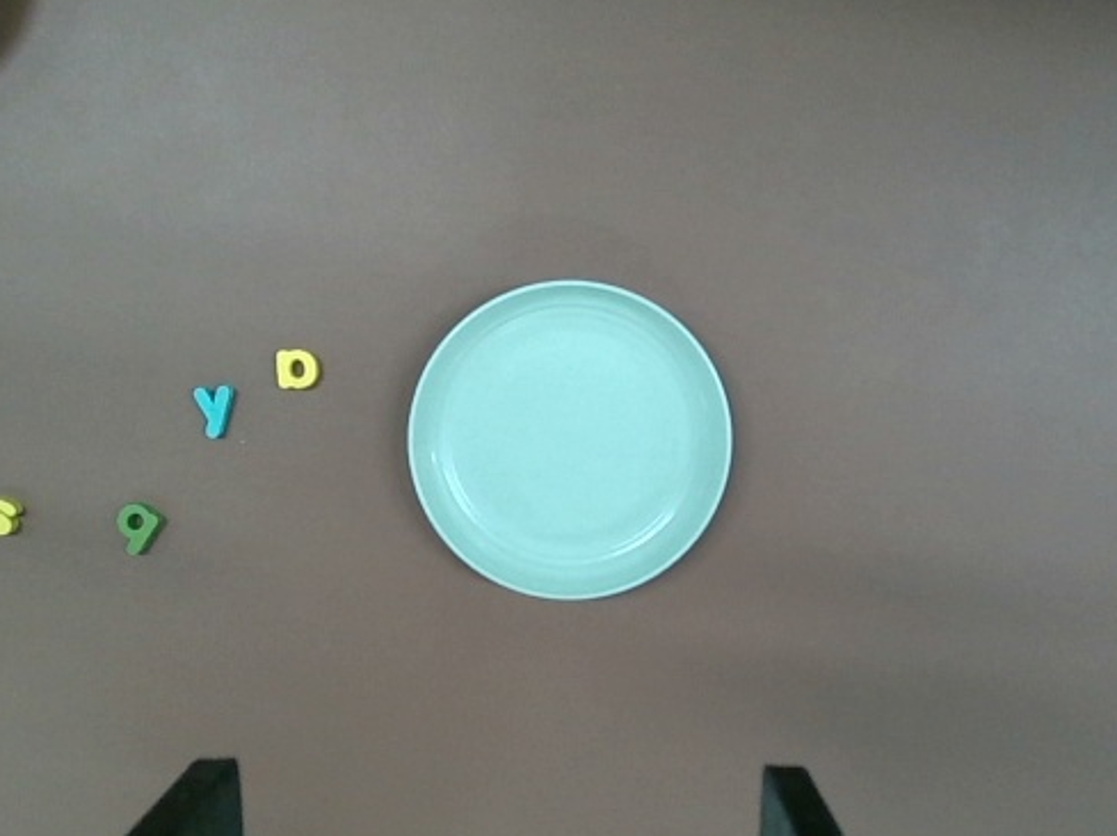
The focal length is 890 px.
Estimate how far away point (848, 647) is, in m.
0.587
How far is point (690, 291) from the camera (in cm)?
55.2
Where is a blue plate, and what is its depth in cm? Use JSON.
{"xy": [569, 414], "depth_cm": 56.0}
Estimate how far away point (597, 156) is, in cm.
53.9
